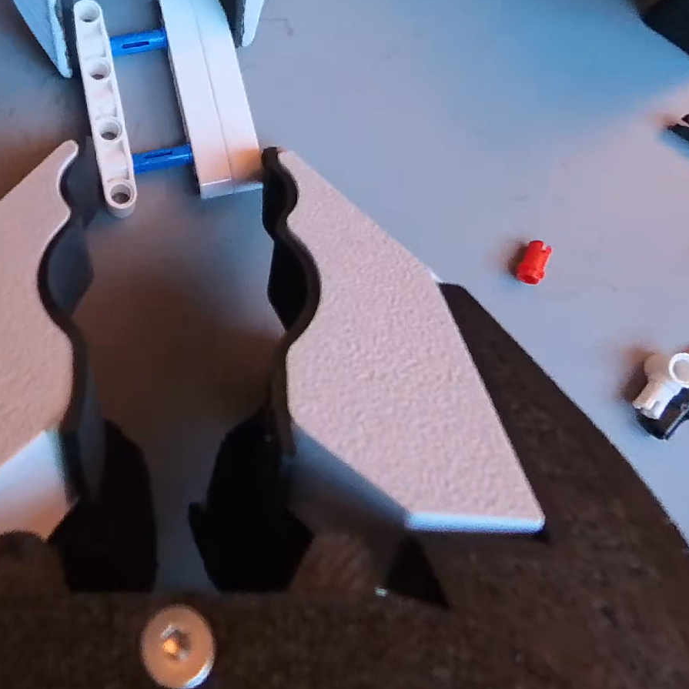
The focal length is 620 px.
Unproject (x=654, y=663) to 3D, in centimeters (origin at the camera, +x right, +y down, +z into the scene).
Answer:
(2.4, 2.5, 6.6)

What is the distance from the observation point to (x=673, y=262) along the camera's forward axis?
17.6 cm

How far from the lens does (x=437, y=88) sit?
16.3cm

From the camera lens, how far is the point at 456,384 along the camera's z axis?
0.085 metres

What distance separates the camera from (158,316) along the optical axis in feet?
0.458

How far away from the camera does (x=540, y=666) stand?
6.0 cm

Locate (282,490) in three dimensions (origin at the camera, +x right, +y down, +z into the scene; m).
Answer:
(-0.009, 0.017, 0.081)

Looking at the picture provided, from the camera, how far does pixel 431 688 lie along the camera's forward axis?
0.056 m

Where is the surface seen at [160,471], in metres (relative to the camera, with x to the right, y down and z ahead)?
(-0.041, 0.027, 0.138)

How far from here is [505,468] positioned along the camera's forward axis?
0.255 ft

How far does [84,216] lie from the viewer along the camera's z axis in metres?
0.118

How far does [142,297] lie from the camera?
139 millimetres
